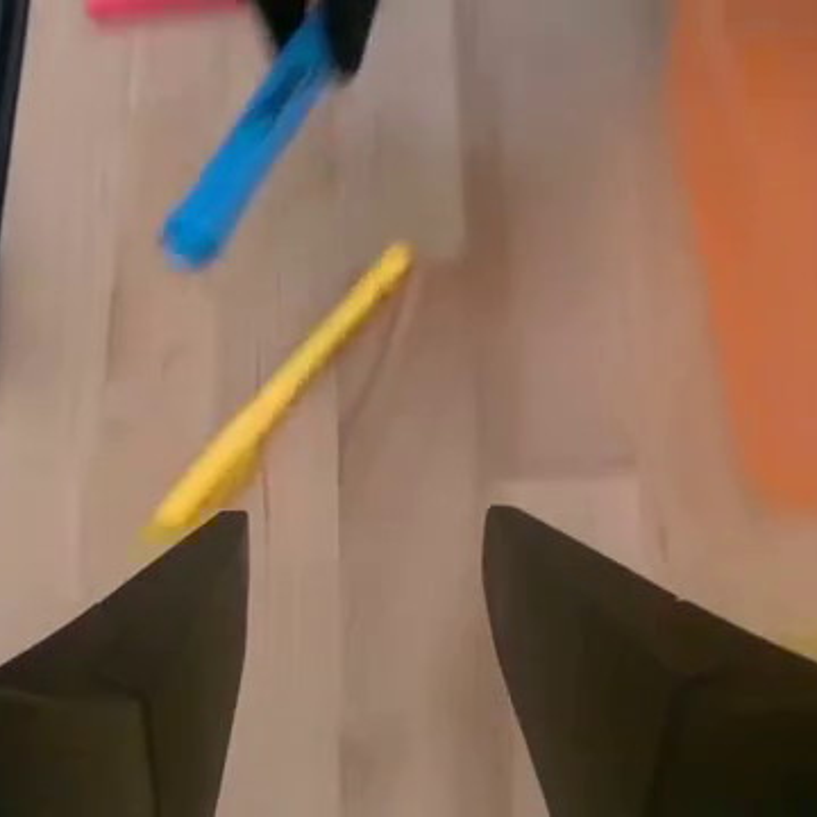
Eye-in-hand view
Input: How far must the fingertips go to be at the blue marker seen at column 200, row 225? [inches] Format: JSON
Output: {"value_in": 5.1}
